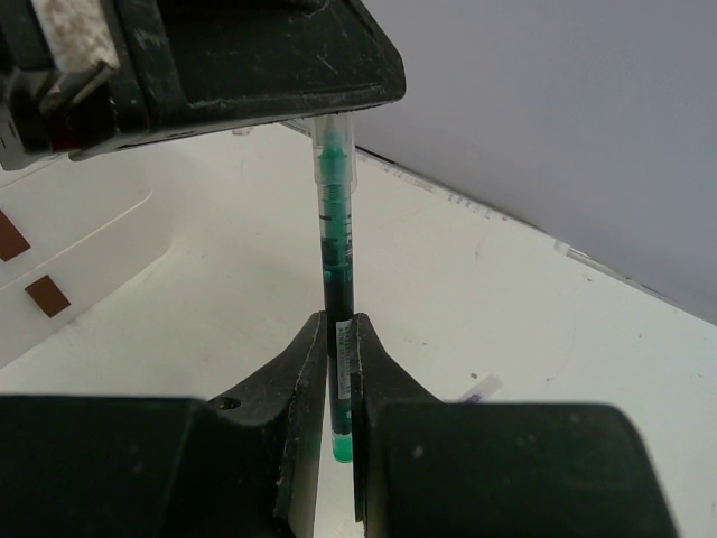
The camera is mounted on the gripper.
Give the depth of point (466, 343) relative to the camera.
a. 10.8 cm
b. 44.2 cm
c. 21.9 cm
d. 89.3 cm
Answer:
b
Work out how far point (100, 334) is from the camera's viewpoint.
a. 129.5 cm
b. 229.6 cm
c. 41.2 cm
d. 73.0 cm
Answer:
c
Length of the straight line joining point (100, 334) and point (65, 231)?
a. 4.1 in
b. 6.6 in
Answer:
a
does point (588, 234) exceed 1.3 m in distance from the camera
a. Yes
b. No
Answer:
b
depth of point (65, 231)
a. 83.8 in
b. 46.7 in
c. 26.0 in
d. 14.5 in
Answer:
d
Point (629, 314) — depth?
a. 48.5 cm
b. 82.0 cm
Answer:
a
